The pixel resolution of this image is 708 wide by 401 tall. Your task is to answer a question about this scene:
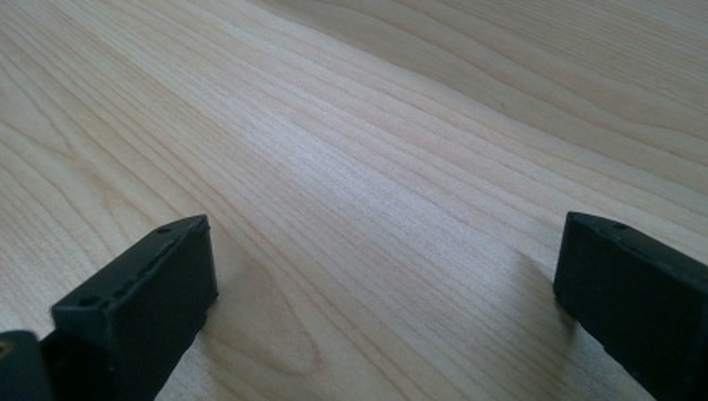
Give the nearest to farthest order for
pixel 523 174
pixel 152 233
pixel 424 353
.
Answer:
pixel 152 233
pixel 424 353
pixel 523 174

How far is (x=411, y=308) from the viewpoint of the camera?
0.098 metres

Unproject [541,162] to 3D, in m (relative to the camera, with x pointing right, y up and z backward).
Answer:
(0.062, 0.012, -0.119)

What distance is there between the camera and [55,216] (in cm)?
10.8

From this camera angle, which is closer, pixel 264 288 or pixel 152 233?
pixel 152 233

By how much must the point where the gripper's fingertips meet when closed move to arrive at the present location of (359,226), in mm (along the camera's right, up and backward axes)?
(-7, -1, 4)

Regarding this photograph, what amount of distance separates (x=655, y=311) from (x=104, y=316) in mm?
88

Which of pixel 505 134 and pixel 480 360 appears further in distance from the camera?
pixel 505 134

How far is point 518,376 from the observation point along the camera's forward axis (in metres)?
0.090

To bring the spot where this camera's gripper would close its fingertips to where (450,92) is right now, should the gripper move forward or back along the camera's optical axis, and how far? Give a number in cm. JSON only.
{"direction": "forward", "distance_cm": 2.0}

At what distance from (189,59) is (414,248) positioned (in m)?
0.111

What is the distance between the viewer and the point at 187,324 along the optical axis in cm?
7.3

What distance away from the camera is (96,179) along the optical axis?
114 mm

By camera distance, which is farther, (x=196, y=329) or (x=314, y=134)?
(x=314, y=134)

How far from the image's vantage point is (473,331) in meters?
0.095

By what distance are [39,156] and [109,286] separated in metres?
0.094

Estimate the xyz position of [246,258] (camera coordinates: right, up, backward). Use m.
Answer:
(-0.031, -0.017, -0.104)

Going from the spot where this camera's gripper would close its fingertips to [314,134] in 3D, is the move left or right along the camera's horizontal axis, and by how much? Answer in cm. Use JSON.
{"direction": "left", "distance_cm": 2.2}

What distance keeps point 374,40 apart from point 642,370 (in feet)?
0.429

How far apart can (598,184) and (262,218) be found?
106mm

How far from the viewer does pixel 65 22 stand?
0.481 feet

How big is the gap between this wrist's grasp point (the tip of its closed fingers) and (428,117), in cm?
4.2

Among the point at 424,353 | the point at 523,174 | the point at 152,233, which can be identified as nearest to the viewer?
the point at 152,233

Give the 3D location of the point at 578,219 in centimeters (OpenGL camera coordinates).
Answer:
(4.9, -0.4, -7.9)

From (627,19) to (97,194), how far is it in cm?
21.2

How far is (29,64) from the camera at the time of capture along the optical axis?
136 millimetres

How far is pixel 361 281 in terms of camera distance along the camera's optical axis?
10.1 centimetres
